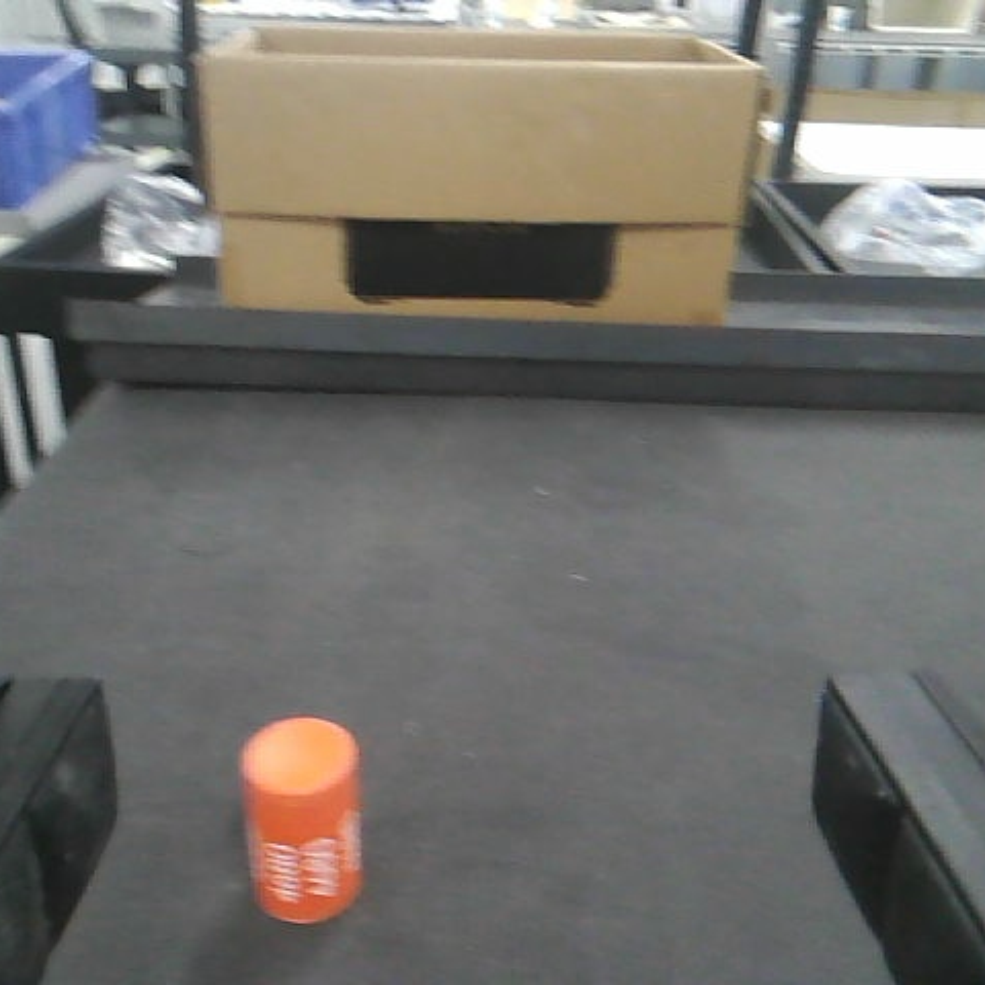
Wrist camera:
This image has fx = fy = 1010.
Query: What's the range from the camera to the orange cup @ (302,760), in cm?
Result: 43 cm.
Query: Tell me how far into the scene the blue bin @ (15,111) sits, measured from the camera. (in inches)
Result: 55 in.
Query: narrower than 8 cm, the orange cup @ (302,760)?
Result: Yes.
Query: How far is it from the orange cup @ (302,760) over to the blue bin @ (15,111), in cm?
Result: 126 cm.
